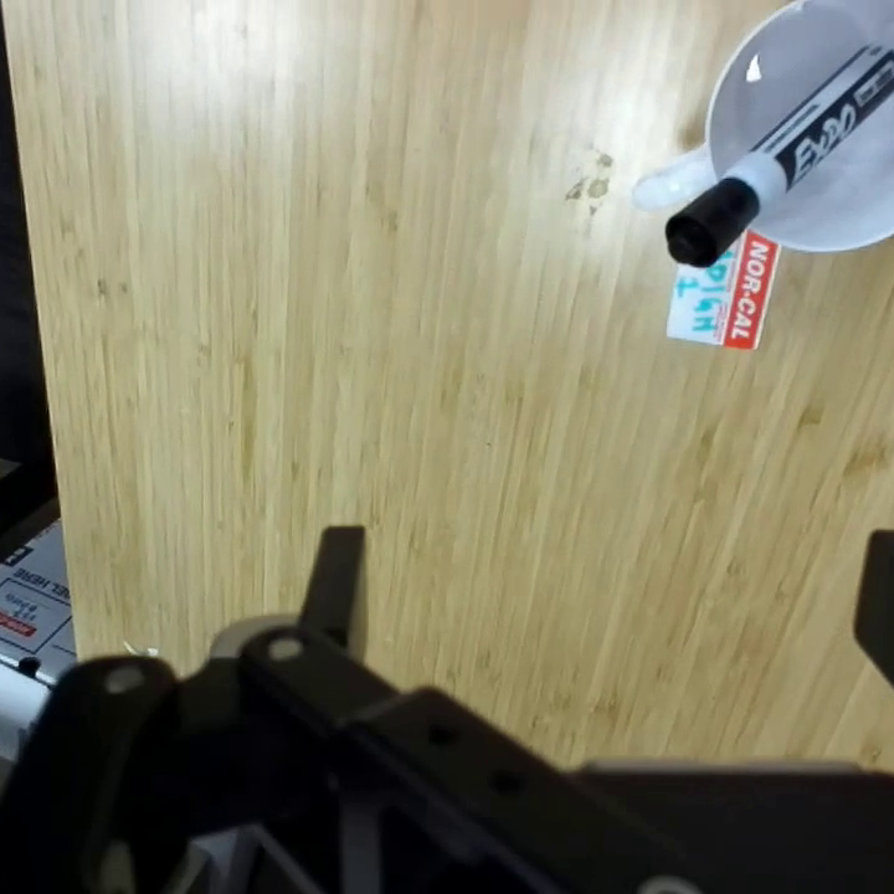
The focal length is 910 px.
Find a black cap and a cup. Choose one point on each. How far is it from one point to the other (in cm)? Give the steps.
Black cap: pixel (715, 219), depth ≈ 25.0 cm
Cup: pixel (892, 169), depth ≈ 26.3 cm
Difference across the image ≈ 5.7 cm
Depth difference = 26.3 − 25.0 = 1.3 cm
Total distance = √(difference across the image² + depth difference²) = √(5.7² + 1.3²) = 5.8 cm
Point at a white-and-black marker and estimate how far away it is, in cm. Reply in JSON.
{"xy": [803, 138], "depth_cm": 26.3}
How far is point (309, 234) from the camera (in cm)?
42.1
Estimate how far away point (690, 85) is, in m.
0.343
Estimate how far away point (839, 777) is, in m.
0.096
